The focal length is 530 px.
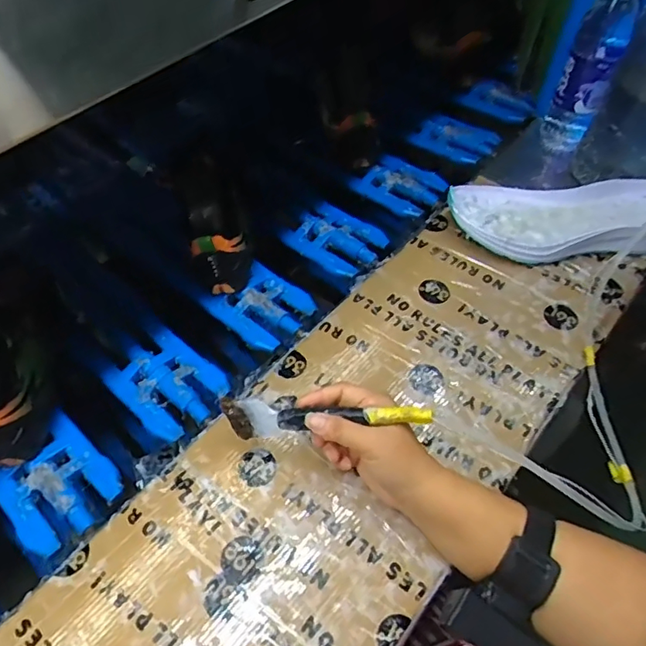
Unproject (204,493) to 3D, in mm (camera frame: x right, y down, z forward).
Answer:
(-103, 148, 472)

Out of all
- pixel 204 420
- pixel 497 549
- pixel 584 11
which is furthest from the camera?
pixel 584 11

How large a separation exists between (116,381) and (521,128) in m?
0.688

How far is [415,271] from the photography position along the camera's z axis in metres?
0.623

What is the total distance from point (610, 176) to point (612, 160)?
44mm

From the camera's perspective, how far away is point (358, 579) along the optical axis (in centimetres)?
43.8

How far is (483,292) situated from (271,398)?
26.7 cm

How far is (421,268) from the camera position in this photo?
62.6cm

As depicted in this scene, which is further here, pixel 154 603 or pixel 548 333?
pixel 548 333

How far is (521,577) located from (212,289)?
41.4 centimetres

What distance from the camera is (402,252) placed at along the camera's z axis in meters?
0.635

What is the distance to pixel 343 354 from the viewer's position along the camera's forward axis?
55.1cm

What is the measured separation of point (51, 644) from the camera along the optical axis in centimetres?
40.9

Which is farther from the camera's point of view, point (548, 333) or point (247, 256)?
point (247, 256)

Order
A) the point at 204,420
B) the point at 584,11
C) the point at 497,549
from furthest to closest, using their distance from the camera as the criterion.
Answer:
the point at 584,11
the point at 204,420
the point at 497,549

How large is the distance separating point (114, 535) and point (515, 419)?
372 millimetres

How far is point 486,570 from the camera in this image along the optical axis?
416 millimetres

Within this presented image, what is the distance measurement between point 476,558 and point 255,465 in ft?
0.640

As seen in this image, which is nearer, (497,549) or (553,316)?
(497,549)

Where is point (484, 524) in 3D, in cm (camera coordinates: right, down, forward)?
(12.0, 15.0, 41.3)

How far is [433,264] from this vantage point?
630 mm

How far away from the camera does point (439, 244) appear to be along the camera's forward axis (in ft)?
2.100

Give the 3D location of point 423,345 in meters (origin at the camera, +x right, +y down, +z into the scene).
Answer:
(0.105, 0.023, 0.565)
